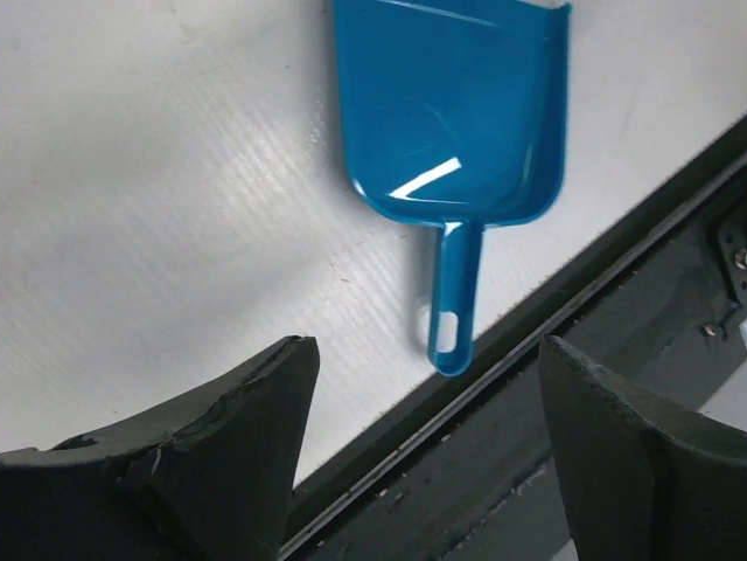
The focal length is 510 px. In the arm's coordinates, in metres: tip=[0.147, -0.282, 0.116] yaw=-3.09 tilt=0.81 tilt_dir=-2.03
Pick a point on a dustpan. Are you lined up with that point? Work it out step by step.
Dustpan: pixel (453, 105)
Spot straight below the gripper: (333, 289)
Offset right in the picture ≈ 0.063 m
Offset up in the picture ≈ 0.087 m
Picture right, in the arm's axes = (cos(yaw), sin(yaw)) = (cos(-3.09), sin(-3.09)) = (-0.999, -0.052)
Picture up, in the arm's axes = (-sin(yaw), cos(yaw)) = (0.052, -0.999)
Move = offset right × picture right + offset up × picture up = 0.063 × (-0.999, -0.052) + 0.087 × (0.052, -0.999) = (-0.058, -0.090) m
New position = tip + move = (0.147, -0.282) + (-0.058, -0.090) = (0.089, -0.372) m
Distance to move = √((-0.058)² + (-0.090)²) = 0.107 m
Lined up (within 0.02 m)? 0.107 ≥ 0.02, so no
